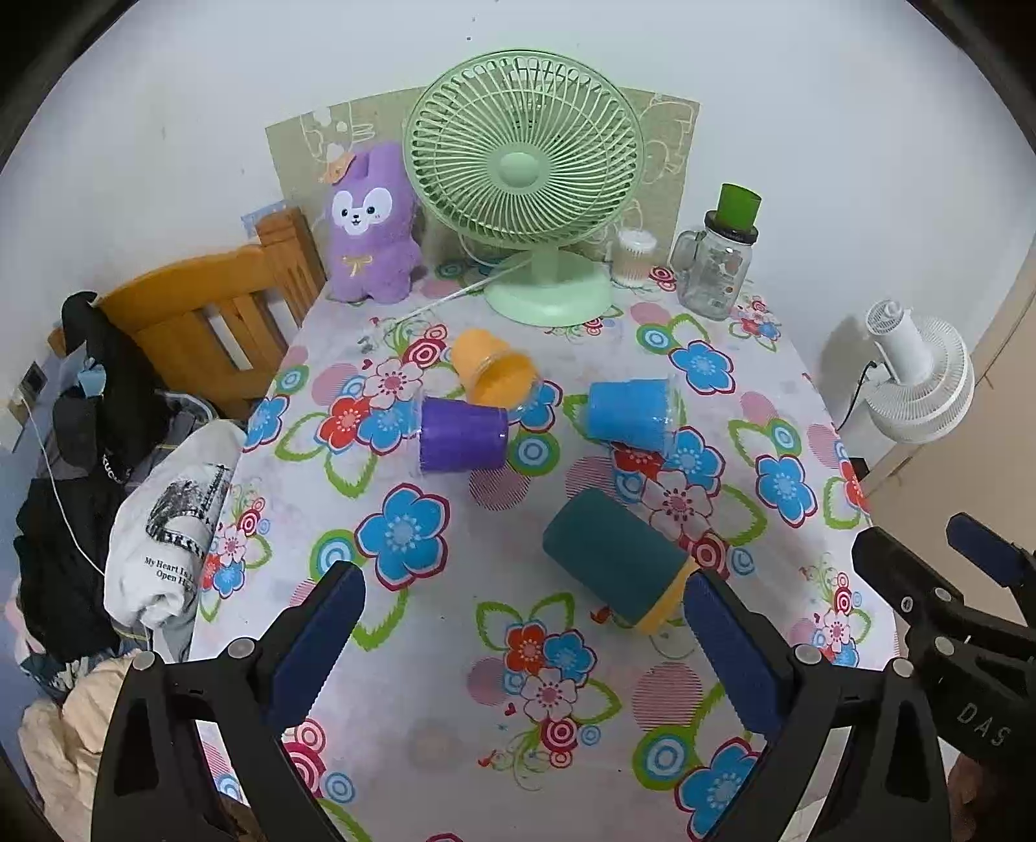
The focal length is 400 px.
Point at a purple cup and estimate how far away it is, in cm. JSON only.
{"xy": [458, 434], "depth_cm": 32.0}
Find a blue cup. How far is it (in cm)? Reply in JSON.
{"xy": [634, 413], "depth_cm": 33.5}
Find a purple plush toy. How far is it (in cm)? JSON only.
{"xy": [372, 252], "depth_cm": 45.6}
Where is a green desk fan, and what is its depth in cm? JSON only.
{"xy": [523, 147], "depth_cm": 26.0}
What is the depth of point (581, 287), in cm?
49.6
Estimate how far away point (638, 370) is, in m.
0.439
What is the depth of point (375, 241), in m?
0.446
